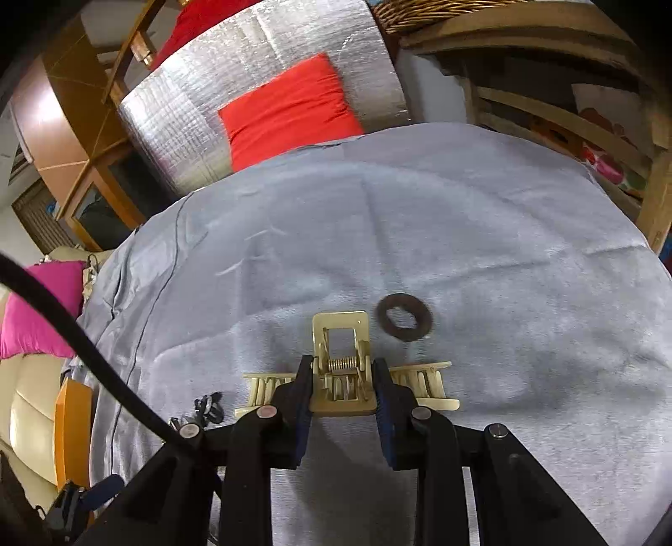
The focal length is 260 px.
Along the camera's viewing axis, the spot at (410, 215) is 25.7cm out.
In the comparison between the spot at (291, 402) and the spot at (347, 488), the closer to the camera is the spot at (291, 402).
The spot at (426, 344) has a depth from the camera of 16.9cm.
